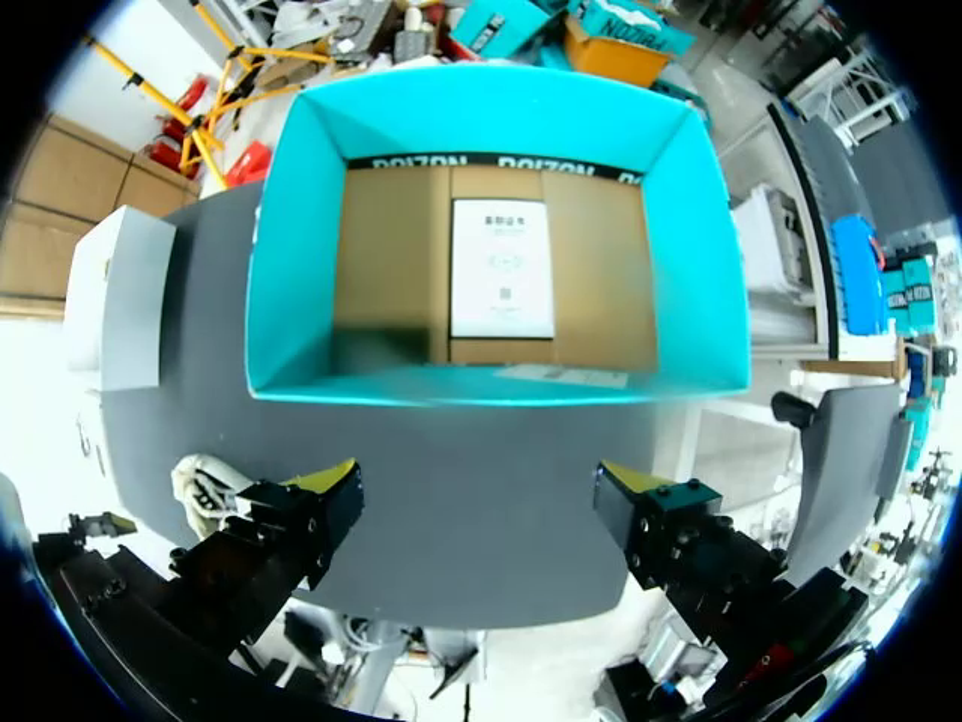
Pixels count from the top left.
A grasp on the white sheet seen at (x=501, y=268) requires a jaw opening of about 11 centimeters.
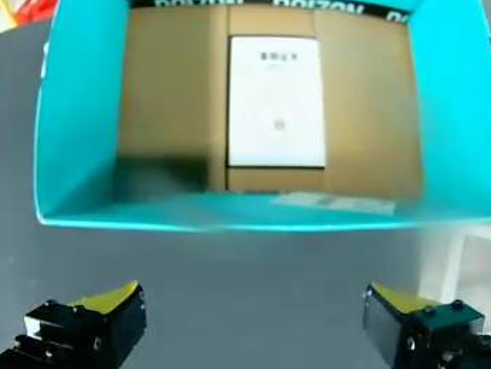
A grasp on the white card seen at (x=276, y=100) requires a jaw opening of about 11 centimeters.
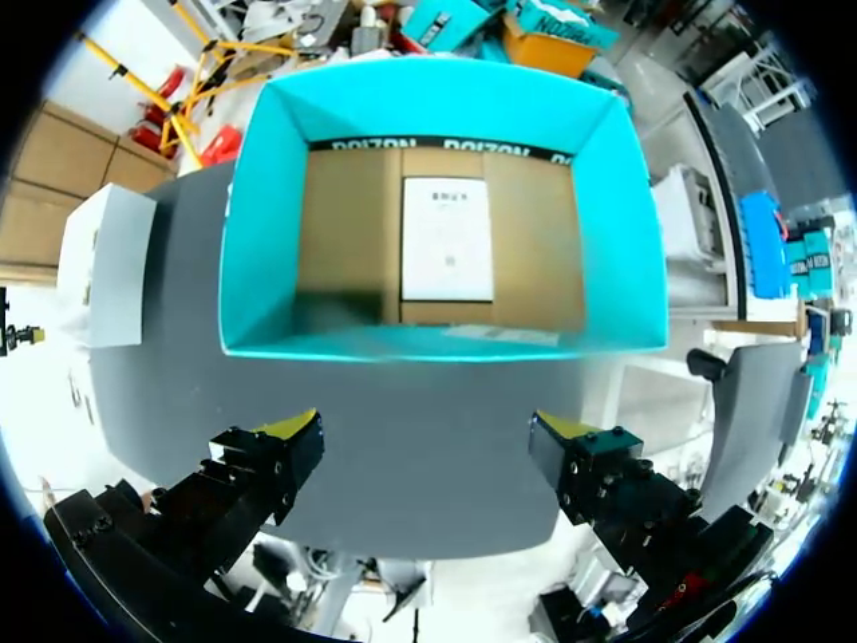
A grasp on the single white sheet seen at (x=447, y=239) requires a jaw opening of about 11 centimeters.
